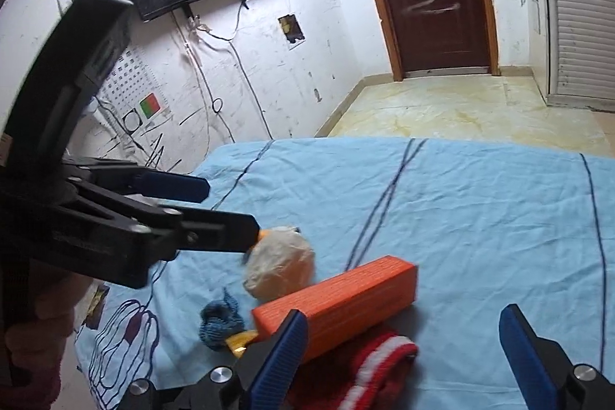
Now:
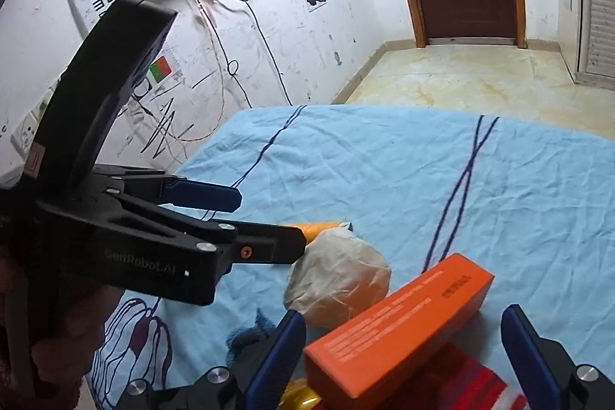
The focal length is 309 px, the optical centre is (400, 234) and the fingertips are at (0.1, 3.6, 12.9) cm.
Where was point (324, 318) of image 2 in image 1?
[269, 290]
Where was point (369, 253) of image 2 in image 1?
[299, 240]
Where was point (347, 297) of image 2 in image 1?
[282, 271]
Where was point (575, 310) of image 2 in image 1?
[470, 284]
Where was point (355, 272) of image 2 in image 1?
[288, 253]
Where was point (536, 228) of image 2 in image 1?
[443, 222]
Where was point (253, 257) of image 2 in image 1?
[199, 243]
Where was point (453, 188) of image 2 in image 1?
[379, 198]
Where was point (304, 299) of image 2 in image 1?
[255, 277]
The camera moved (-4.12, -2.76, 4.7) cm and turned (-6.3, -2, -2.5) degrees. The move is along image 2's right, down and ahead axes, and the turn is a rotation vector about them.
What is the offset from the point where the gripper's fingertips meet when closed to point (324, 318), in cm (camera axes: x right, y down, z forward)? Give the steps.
Match in image 1: (269, 290)
Lens distortion: small
With the camera's turn undone = (269, 290) rotated by (6.3, 2, 2.5) degrees = (282, 250)
Disparity in y = 250 - 318 = -68 px
Pixels from centre = 250 - 234 = 16 px
Depth = (focal length · move down - pixels from centre · move ahead) / disparity = (309 · (-2.76) - 16 · 4.7) / (-68) = (-852.84 - 75.2) / (-68) = -928.04 / (-68) = 13.6 cm
Right of the camera ≈ -3.5 cm
Down from the camera ≈ 3.9 cm
From the fingertips = (right, down, depth) - fingertips = (-3.5, 3.9, 13.6) - (0.1, 3.6, 12.9) = (-3.6, 0.3, 0.7) cm
Would the fingertips close on that exact spot? maybe
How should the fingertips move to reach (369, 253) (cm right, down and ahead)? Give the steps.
Match in image 1: (299, 240)
Lens distortion: small
With the camera's turn undone = (299, 240) rotated by (6.3, 2, 2.5) degrees = (311, 202)
Disparity in x = 311 - 369 = -58 px
Pixels from centre = 311 - 400 = -89 px
Depth = (focal length · move right - pixels from centre · move ahead) / disparity = (309 · (-4.12) - (-89) · 4.7) / (-58) = (-1273.08 - (-418.3)) / (-58) = -854.78 / (-58) = 14.7 cm
Right of the camera = (x - centre x) · depth / focal length = (369 - 400) · 14.7 / 309 = -1.5 cm
Down from the camera = (y - centre y) · depth / focal length = (253 - 234) · 14.7 / 309 = 0.9 cm
From the fingertips = (right, down, depth) - fingertips = (-1.5, 0.9, 14.7) - (0.1, 3.6, 12.9) = (-1.6, -2.7, 1.8) cm
Would the fingertips close on that exact spot? no
